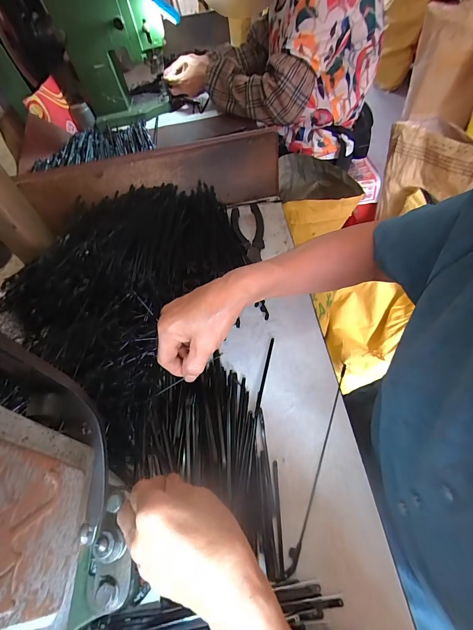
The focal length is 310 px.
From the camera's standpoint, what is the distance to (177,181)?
1.685ft

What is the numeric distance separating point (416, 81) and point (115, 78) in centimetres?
133.6

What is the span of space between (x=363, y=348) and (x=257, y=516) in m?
0.660

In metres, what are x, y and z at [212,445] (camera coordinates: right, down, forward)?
(-0.024, 0.130, 0.320)

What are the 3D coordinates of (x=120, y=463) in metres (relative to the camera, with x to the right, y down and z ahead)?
(-0.121, 0.154, 0.334)

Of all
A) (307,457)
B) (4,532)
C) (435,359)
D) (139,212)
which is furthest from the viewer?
(139,212)

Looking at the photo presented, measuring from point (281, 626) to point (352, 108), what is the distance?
3.033ft

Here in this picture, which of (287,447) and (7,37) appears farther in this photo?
(7,37)

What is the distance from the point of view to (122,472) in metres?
0.329

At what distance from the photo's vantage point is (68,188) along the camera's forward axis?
1.685 ft

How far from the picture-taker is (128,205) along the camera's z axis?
1.606ft

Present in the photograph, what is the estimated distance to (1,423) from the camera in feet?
0.456

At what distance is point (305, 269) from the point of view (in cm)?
32.3

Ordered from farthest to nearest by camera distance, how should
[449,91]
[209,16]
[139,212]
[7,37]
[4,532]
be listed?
[449,91] → [209,16] → [7,37] → [139,212] → [4,532]

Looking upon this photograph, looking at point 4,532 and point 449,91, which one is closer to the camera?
point 4,532

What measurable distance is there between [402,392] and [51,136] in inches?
34.37

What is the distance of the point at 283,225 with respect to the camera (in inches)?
20.05

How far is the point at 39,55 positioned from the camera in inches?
27.12

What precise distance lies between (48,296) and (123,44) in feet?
2.056

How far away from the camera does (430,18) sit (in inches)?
48.51

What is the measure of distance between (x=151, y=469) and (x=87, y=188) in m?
0.448

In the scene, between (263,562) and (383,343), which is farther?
(383,343)

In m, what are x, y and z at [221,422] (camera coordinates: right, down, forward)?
(-0.016, 0.112, 0.335)
